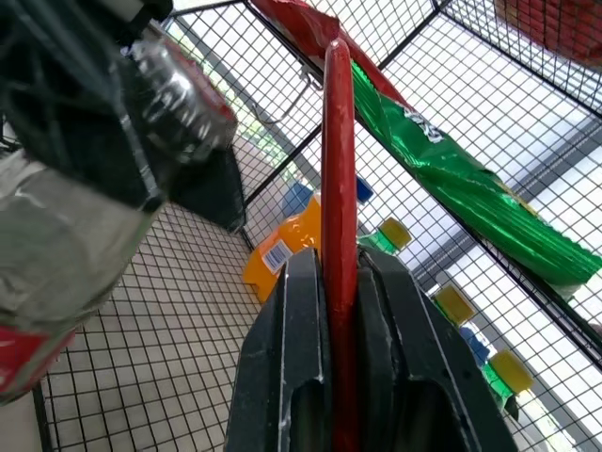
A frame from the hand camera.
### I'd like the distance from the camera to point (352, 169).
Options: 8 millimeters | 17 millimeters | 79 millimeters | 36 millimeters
79 millimeters

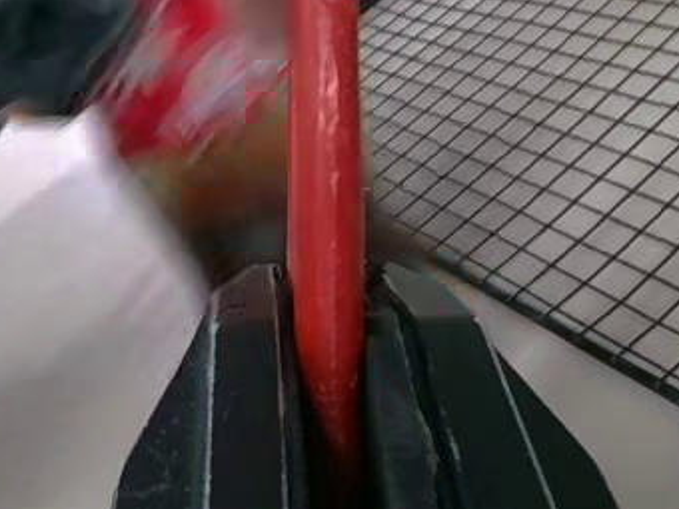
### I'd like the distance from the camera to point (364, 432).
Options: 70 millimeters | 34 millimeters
70 millimeters

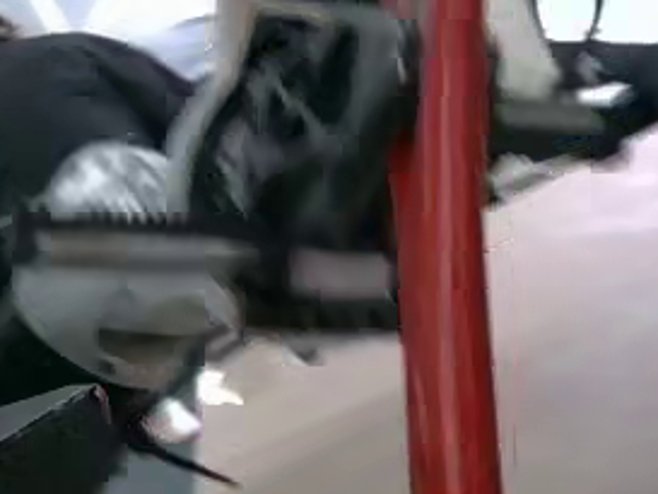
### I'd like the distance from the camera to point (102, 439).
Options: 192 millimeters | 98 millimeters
98 millimeters

